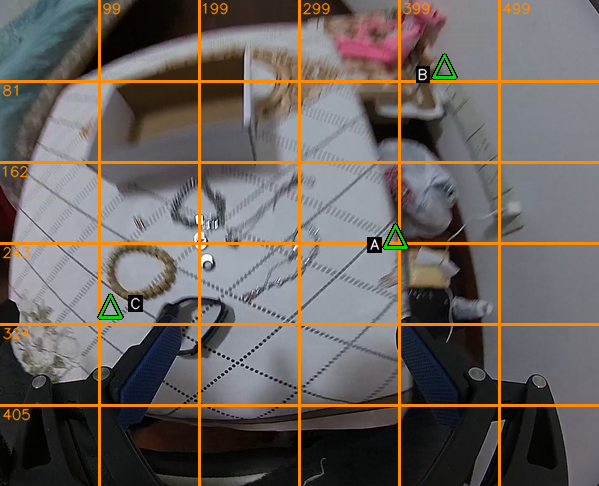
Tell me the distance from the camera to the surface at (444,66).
The depth is 545 mm.
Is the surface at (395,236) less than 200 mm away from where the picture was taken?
No
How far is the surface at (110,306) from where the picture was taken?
About 222 mm.
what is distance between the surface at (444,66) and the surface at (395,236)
681 mm or so.
